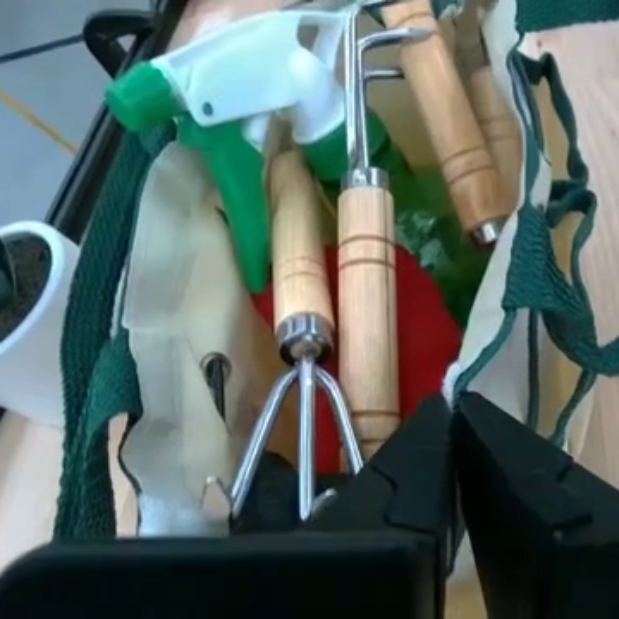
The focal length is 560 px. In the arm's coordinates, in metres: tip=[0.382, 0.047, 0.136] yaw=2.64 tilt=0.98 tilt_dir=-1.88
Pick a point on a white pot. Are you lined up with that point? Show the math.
White pot: pixel (12, 377)
Spot straight below the gripper: (516, 554)
Gap right in the picture ≈ -0.229 m
Gap up in the picture ≈ 0.082 m
Picture right, in the arm's axes = (cos(yaw), sin(yaw)) = (cos(2.64), sin(2.64)) = (-0.877, 0.481)
Picture up, in the arm's axes = (-sin(yaw), cos(yaw)) = (-0.481, -0.877)
Move = gap right × picture right + gap up × picture up = -0.229 × (-0.877, 0.481) + 0.082 × (-0.481, -0.877) = (0.161, -0.182) m
Goal = tip + move = (0.382, 0.047) + (0.161, -0.182) = (0.543, -0.135) m
Length of the move = √(0.161² + (-0.182)²) = 0.243 m
Lined up (within 0.02 m)? 0.243 ≥ 0.02, so no
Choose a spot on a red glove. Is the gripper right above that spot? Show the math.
Red glove: pixel (429, 334)
Spot straight below the gripper: (516, 554)
Gap right in the picture ≈ -0.008 m
Gap up in the picture ≈ 0.035 m
Picture right, in the arm's axes = (cos(yaw), sin(yaw)) = (cos(2.64), sin(2.64)) = (-0.877, 0.481)
Picture up, in the arm's axes = (-sin(yaw), cos(yaw)) = (-0.481, -0.877)
Move = gap right × picture right + gap up × picture up = -0.008 × (-0.877, 0.481) + 0.035 × (-0.481, -0.877) = (-0.010, -0.035) m
Goal = tip + move = (0.382, 0.047) + (-0.010, -0.035) = (0.372, 0.012) m
Length of the move = √((-0.010)² + (-0.035)²) = 0.036 m
Lined up (within 0.02 m)? 0.036 ≥ 0.02, so no
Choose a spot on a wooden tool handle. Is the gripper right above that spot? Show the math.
Wooden tool handle: pixel (367, 248)
Spot straight below the gripper: (516, 554)
Gap right in the picture ≈ -0.019 m
Gap up in the picture ≈ 0.051 m
Picture right, in the arm's axes = (cos(yaw), sin(yaw)) = (cos(2.64), sin(2.64)) = (-0.877, 0.481)
Picture up, in the arm's axes = (-sin(yaw), cos(yaw)) = (-0.481, -0.877)
Move = gap right × picture right + gap up × picture up = -0.019 × (-0.877, 0.481) + 0.051 × (-0.481, -0.877) = (-0.008, -0.054) m
Goal = tip + move = (0.382, 0.047) + (-0.008, -0.054) = (0.374, -0.007) m
Length of the move = √((-0.008)² + (-0.054)²) = 0.055 m
Lined up (within 0.02 m)? 0.055 ≥ 0.02, so no
